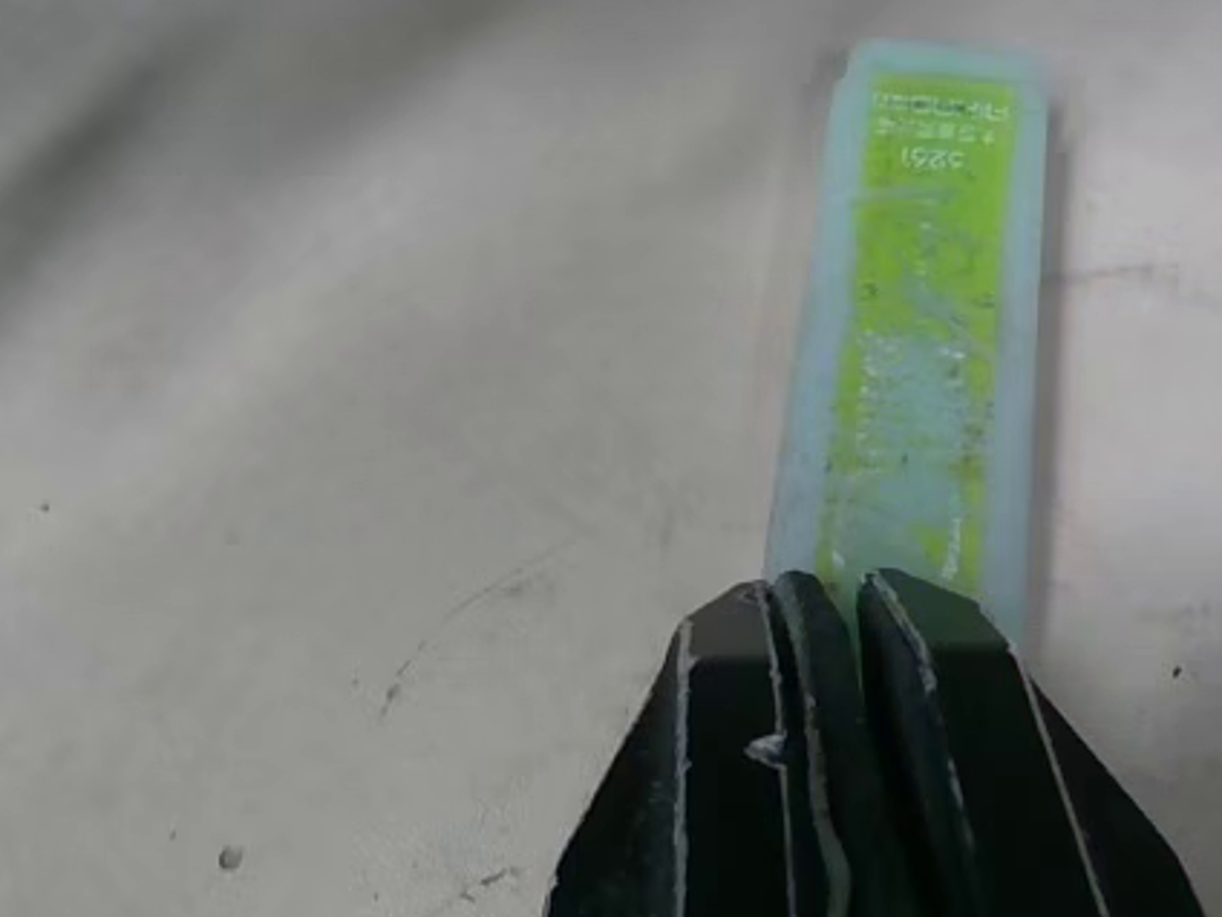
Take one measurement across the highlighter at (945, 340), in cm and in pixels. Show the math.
Real span ≈ 2.4 cm
Edges: (803, 325), (1038, 351)
Span in pixels = sqrt((1038 - 803)^2 + (351 - 325)^2) = 236 px
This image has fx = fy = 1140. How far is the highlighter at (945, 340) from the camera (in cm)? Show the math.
Depth = focal length * real span / span in pixels = 1140 * 2.4 / 236 = 11.6 cm
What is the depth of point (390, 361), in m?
0.128
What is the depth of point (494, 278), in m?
0.131
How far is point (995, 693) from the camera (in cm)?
7.4
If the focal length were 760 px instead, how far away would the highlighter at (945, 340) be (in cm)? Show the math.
Depth = focal length * real span / span in pixels = 760 * 2.4 / 236 = 7.7 cm
